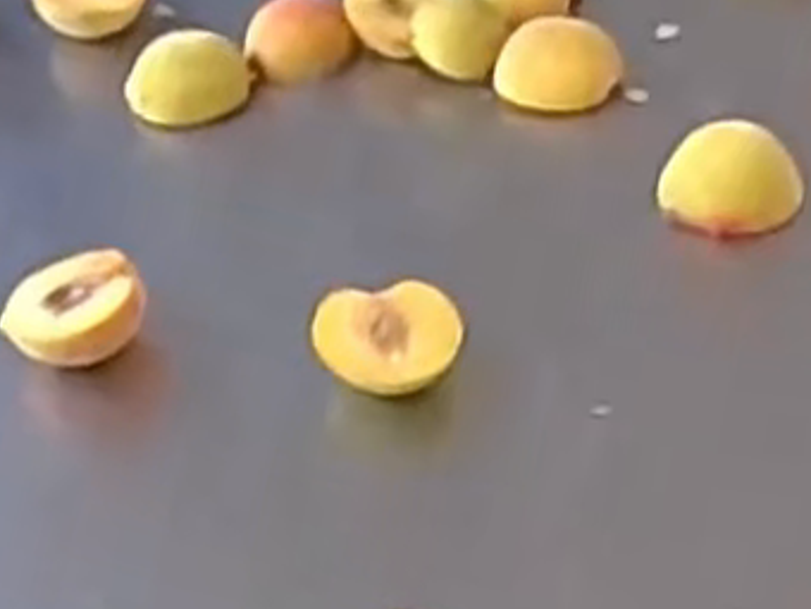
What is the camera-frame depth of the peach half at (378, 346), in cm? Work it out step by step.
Opposite edges: (308, 337), (466, 337)
Physical size parallel to the image plane: about 6.6 cm
Apparent size = 466 - 308 = 158 px
Focal length: about 1730 px
Distance from the camera = focal length * physical size / apparent size = 1730 * 6.6 / 158 = 72.3 cm
